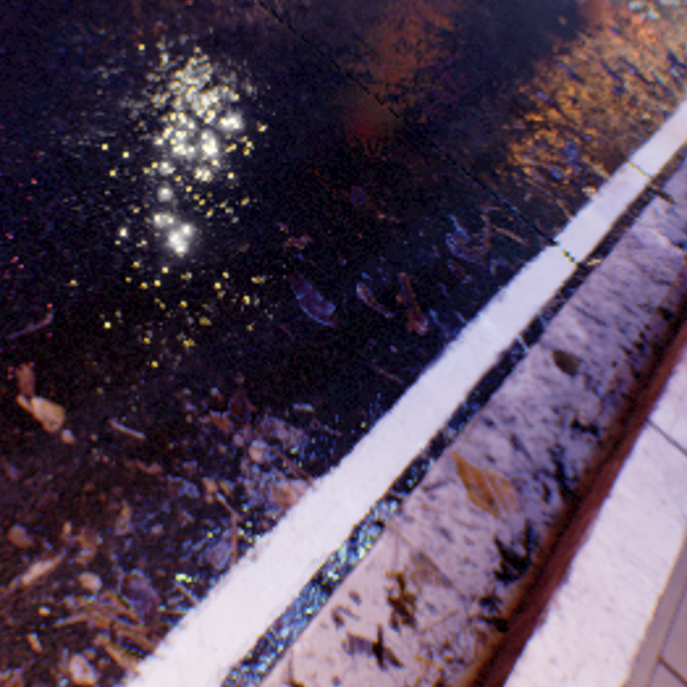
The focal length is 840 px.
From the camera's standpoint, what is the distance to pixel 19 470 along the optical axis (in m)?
1.94

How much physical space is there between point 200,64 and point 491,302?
4.71 feet

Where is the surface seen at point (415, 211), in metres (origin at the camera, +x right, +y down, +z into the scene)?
(0.26, -0.52, 3.15)

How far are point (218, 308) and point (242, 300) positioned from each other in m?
0.09

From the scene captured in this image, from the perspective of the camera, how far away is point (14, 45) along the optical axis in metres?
2.76

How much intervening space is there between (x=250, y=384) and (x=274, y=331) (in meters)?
0.22

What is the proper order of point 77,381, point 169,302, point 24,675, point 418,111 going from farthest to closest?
1. point 418,111
2. point 169,302
3. point 77,381
4. point 24,675

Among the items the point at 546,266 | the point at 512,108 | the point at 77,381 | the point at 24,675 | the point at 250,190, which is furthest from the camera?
the point at 512,108

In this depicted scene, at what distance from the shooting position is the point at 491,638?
2191 mm

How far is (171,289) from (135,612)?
3.02ft

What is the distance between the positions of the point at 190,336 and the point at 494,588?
1.04 meters

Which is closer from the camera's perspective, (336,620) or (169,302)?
(336,620)

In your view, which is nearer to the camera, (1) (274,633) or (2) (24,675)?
(2) (24,675)

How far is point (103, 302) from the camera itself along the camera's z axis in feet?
7.54

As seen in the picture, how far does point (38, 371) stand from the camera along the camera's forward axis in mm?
2096

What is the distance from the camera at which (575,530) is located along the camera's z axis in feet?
7.71

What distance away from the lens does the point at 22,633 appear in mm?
1754

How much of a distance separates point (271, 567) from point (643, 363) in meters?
1.71

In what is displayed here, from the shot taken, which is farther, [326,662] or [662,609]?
[662,609]

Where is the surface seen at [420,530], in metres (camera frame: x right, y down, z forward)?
(0.20, 0.47, 2.30)

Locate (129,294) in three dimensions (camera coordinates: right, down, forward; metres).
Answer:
(-0.61, -0.15, 2.35)

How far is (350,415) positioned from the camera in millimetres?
2438

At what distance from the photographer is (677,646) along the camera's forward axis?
7.13 feet
